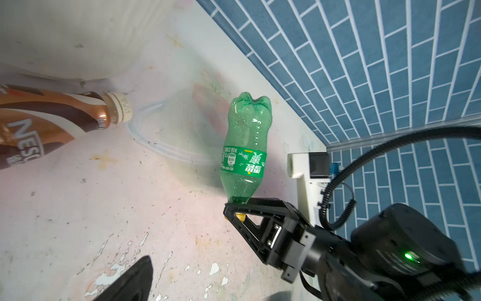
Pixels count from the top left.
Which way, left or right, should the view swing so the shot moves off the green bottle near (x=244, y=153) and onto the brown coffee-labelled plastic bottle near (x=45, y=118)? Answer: Left.
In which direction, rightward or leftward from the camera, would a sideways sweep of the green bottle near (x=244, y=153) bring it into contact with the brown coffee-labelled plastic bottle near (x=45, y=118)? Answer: Leftward.
